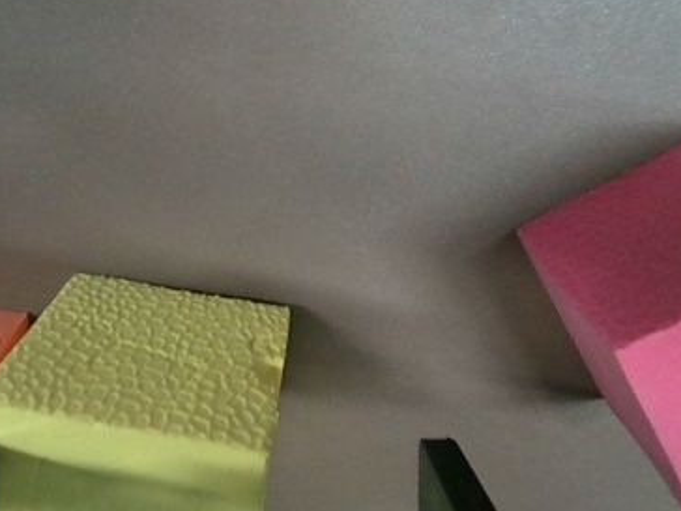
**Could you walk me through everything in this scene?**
A yellow block with a pebbly textured face sits at the lower left, with a bit of something orange-red beside it at the edge. A pink block is partly in view on the right, and a dark, narrow object pokes in from the bottom. They are all set against a plain grey surface with soft shadows.

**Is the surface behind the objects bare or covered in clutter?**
Mostly bare

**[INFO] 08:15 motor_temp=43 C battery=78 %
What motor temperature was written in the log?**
43 C

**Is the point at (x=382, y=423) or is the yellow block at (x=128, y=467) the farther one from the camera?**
the point at (x=382, y=423)

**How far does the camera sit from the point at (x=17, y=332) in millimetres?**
182 mm

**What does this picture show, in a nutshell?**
It is a close view of a few colourful blocks on a plain grey surface, with a dark object poking in at the bottom edge.

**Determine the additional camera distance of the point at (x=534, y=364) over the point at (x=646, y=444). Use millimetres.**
47 mm

